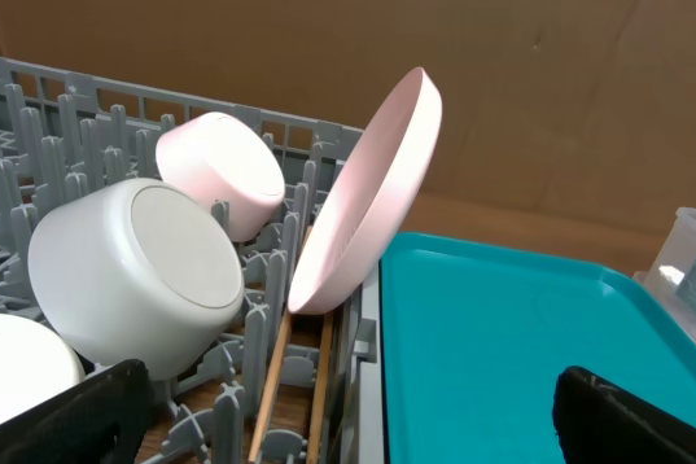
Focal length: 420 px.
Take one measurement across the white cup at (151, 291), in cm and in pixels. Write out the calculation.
Physical size ≈ 10.4 cm
Endpoints: (65, 205), (207, 347)
Apparent size = √((207 − 65)² + (347 − 205)²) = 201 px
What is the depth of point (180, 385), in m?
0.254
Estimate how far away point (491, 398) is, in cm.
31.0
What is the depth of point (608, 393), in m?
0.079
